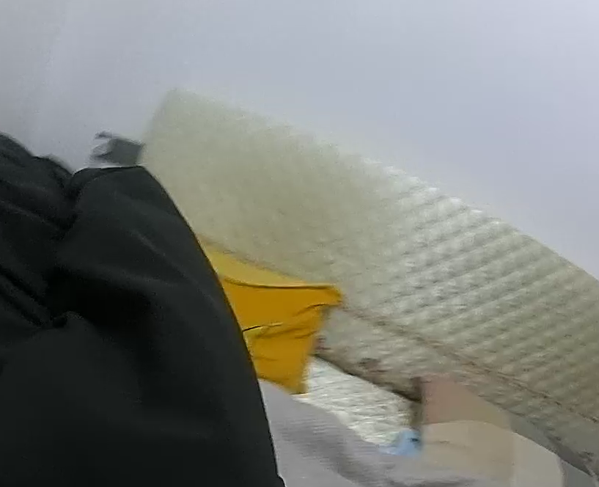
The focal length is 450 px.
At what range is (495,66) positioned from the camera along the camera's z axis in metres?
1.105

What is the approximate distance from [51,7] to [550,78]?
4.886 feet

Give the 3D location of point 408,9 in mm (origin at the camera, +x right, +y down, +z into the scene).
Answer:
(326, -647, 1108)

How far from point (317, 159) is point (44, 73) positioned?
93.2 cm

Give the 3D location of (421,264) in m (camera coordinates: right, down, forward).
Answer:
(0.312, 0.045, 1.125)

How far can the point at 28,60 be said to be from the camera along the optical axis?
1139 mm

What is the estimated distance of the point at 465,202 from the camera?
1160 millimetres

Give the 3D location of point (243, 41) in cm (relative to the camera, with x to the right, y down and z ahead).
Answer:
(-12.9, -56.6, 116.8)

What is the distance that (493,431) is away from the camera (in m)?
0.924

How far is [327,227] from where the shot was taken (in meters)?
1.130

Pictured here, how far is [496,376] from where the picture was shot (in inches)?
44.54

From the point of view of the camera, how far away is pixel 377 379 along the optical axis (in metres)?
1.161

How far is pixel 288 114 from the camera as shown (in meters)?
1.183

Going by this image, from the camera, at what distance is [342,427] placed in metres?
0.692

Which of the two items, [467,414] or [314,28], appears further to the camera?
[314,28]

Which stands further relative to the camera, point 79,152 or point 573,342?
point 79,152

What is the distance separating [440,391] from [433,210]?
444mm

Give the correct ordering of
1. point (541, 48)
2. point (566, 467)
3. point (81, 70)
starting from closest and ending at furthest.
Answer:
point (566, 467) → point (541, 48) → point (81, 70)

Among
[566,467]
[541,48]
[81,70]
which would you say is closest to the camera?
[566,467]

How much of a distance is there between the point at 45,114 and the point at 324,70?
884 mm

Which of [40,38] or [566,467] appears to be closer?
[566,467]

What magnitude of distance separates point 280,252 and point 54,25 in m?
1.032

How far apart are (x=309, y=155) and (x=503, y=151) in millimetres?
536
